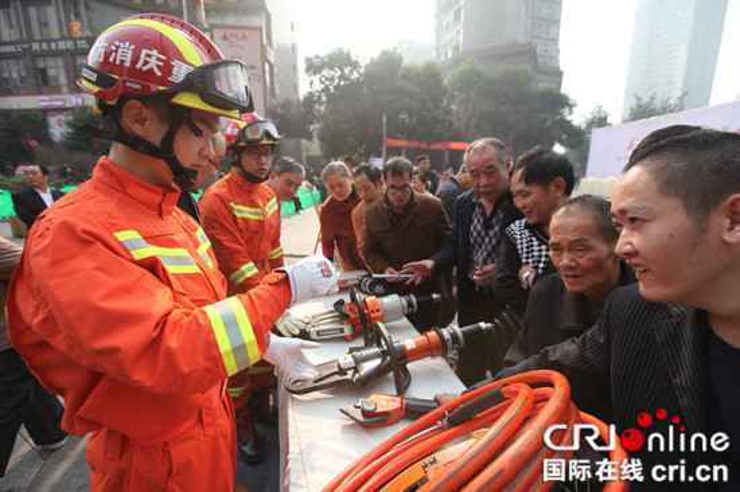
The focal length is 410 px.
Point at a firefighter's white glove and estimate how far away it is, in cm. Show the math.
Location: (311, 278)
Opposite edges: (291, 285), (335, 272)
Size in the image = sqrt((335 - 291)**2 + (285 - 272)**2) = 46 px
Actual size ~ 11.2 cm
Distance from the camera = focal length * actual size / size in the image = 410 * 11.2 / 46 = 99.8 cm
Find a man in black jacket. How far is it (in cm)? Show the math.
Location: (475, 248)
Opposite edges: (462, 379), (489, 137)
Size in the image = sqrt((489 - 462)**2 + (379 - 137)**2) = 244 px
Actual size ~ 111.2 cm
Distance from the camera = focal length * actual size / size in the image = 410 * 111.2 / 244 = 186.9 cm
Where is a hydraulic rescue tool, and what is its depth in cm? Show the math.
Location: (385, 358)
Opposite edges: (285, 387), (493, 325)
Size in the image = sqrt((493 - 285)**2 + (387 - 325)**2) = 217 px
Actual size ~ 64.5 cm
Distance from the camera = focal length * actual size / size in the image = 410 * 64.5 / 217 = 121.9 cm
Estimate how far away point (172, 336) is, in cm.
73.3
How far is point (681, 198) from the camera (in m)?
0.679
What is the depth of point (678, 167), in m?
0.684
